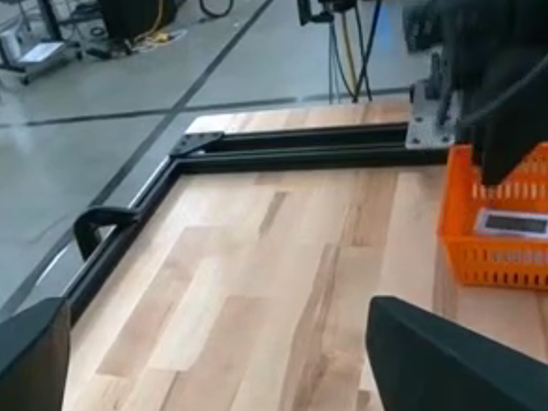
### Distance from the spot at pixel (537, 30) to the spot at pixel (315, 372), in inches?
~11.0 in.

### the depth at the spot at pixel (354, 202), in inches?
~26.3 in.

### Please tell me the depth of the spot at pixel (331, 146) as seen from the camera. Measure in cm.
~75.8 cm.

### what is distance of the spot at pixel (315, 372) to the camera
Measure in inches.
~18.5 in.

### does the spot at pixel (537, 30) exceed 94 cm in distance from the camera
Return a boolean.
False

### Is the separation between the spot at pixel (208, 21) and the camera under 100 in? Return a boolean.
False

